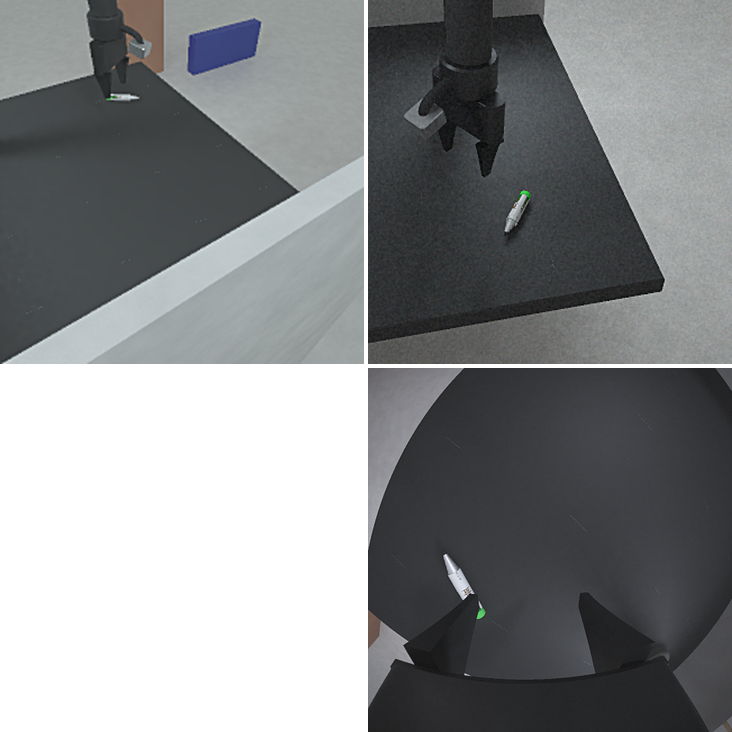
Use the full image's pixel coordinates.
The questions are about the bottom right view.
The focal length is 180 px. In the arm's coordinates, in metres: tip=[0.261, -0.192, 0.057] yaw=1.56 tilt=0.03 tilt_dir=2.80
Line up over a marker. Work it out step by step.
Marker: pixel (460, 581)
Spot straight below the gripper: (527, 562)
Offset right in the picture ≈ -0.073 m
Offset up in the picture ≈ -0.016 m
Picture right, in the arm's axes = (cos(yaw), sin(yaw)) = (cos(1.56), sin(1.56)) = (0.011, 1.000)
Picture up, in the arm's axes = (-sin(yaw), cos(yaw)) = (-1.000, 0.011)
Move = offset right × picture right + offset up × picture up = -0.073 × (0.011, 1.000) + (-0.016) × (-1.000, 0.011) = (0.015, -0.073) m
Target = tip + move = (0.261, -0.192) + (0.015, -0.073) = (0.276, -0.265) m
Length of the move = √(0.015² + (-0.073)²) = 0.075 m
Lined up before the move (within 0.02 m)? 0.075 ≥ 0.02, so no
